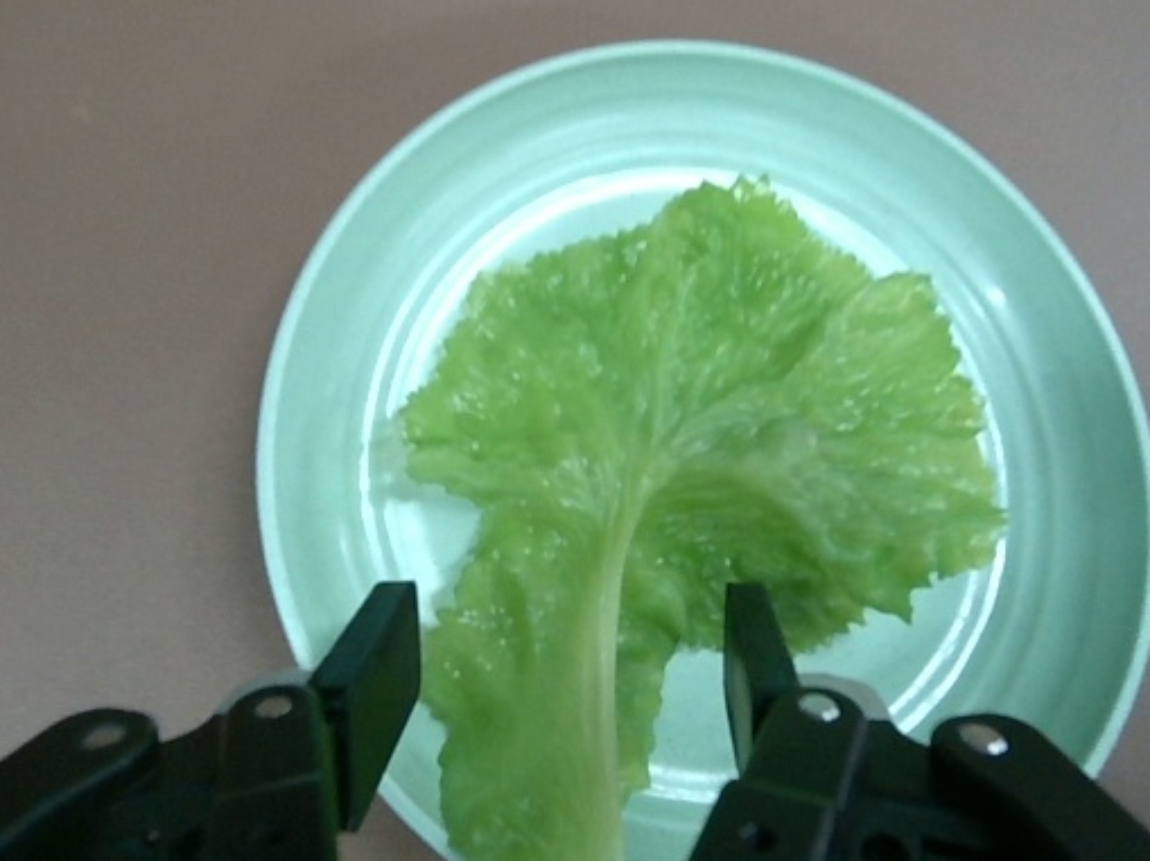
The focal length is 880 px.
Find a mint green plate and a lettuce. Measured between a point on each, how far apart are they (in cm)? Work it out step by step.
Mint green plate: pixel (324, 412), depth ≈ 18.1 cm
Lettuce: pixel (685, 453), depth ≈ 18.9 cm
Gap in the image plane ≈ 7.6 cm
Depth gap = 18.9 − 18.1 = 0.8 cm
Total distance = √(gap in the image plane² + depth gap²) = √(7.6² + 0.8²) = 7.6 cm
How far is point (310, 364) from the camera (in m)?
0.181
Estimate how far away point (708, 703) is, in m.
0.181
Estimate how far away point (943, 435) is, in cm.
19.5
